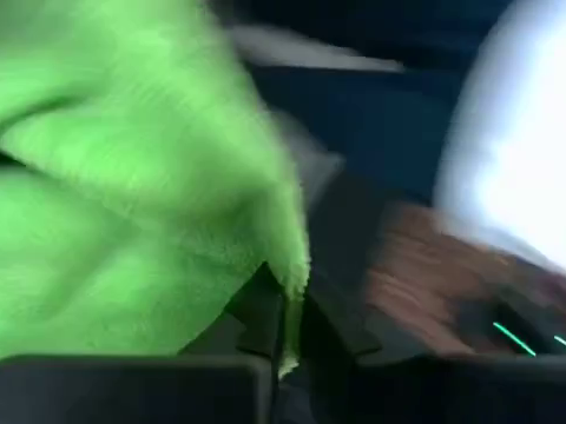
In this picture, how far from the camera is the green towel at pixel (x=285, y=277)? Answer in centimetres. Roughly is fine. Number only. 9
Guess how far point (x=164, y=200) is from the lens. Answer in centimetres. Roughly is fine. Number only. 11
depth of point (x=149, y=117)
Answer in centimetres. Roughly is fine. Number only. 12
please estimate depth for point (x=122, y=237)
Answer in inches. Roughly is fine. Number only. 5
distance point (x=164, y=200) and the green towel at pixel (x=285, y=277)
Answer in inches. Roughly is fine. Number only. 2
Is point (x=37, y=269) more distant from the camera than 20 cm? no
